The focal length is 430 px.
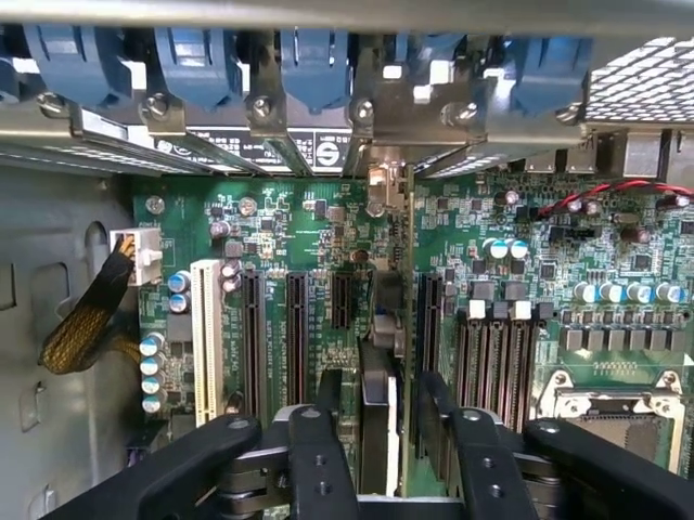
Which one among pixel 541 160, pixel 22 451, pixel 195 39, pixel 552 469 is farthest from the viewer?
pixel 541 160

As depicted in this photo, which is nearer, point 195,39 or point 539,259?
point 195,39

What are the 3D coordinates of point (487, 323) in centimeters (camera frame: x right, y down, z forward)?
(6.4, 2.6, 19.3)

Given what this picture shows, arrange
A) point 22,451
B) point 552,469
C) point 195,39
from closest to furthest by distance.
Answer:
1. point 195,39
2. point 552,469
3. point 22,451

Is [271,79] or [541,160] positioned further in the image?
[541,160]

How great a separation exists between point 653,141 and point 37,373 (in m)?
0.244

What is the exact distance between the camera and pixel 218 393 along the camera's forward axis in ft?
0.640

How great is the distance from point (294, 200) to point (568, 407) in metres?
0.164

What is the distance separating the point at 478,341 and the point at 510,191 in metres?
0.072

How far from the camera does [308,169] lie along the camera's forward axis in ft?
0.541

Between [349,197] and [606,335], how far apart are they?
0.138m

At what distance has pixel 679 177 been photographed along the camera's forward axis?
0.553 feet

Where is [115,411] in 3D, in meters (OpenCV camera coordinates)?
(-0.105, 0.067, 0.193)

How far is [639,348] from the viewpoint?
0.200 metres

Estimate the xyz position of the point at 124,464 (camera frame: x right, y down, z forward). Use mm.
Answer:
(-106, 95, 201)

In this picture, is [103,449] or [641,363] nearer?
[103,449]

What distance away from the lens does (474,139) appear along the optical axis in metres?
0.088

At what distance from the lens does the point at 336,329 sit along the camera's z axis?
7.92 inches

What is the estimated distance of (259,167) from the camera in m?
0.171

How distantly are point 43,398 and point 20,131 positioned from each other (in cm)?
10.5

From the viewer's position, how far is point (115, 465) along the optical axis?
19.4cm

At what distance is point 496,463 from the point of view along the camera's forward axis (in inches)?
3.30

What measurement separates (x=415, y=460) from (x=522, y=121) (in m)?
0.178
